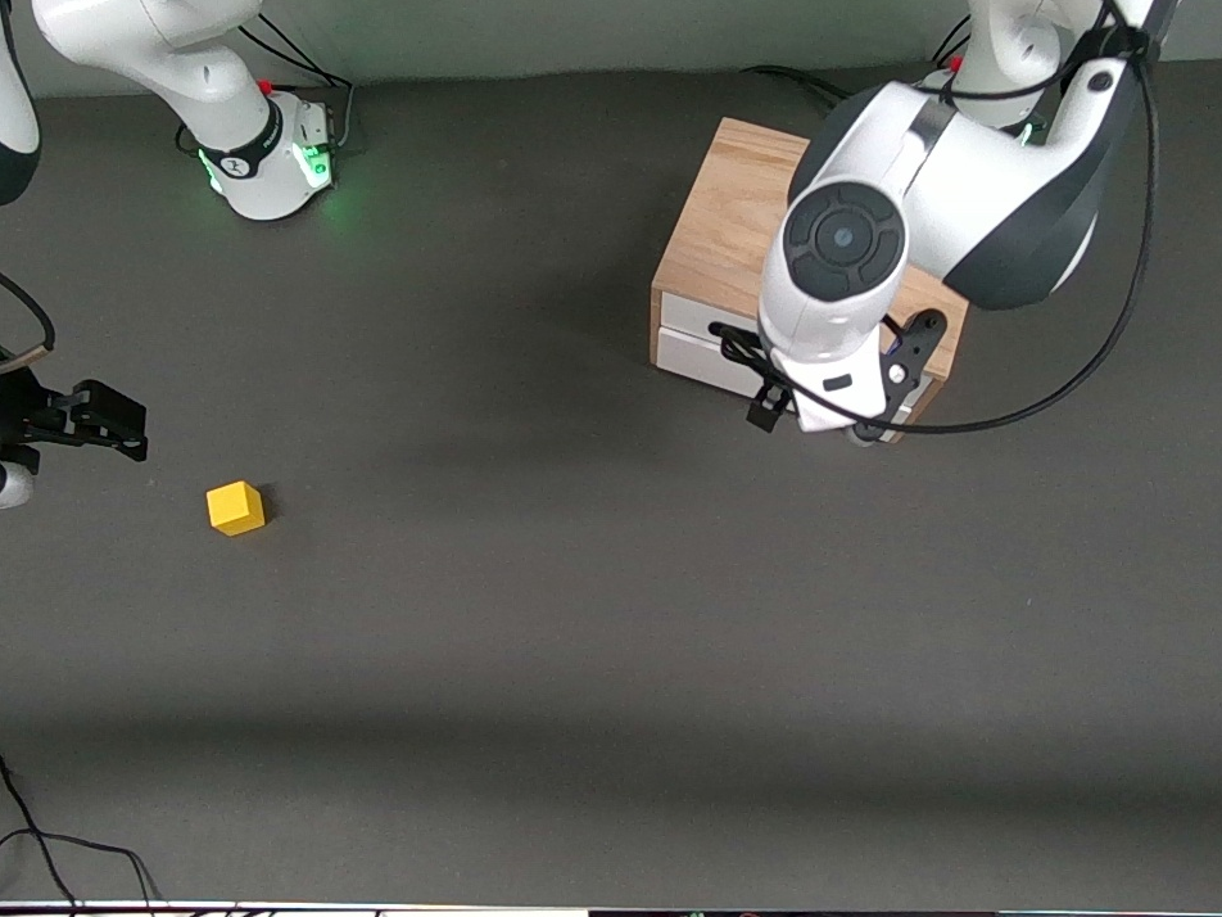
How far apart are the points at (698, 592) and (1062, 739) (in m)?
0.444
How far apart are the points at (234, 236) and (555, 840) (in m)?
0.961
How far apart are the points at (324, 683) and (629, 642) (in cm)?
37.6
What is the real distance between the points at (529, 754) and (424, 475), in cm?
38.0
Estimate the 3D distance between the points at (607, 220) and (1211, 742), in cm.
99.8
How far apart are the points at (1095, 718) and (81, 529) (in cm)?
128.3
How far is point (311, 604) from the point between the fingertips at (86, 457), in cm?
42.1
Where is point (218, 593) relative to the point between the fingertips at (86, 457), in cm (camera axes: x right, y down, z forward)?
-6.2, 17.4, 37.9
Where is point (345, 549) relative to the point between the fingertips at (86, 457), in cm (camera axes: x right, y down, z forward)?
9.3, 11.9, 39.9
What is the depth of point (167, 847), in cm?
96.6
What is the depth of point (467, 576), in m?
1.065
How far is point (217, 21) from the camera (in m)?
0.976
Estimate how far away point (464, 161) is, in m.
1.282
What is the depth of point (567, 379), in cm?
115.7
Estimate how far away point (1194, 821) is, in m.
0.927
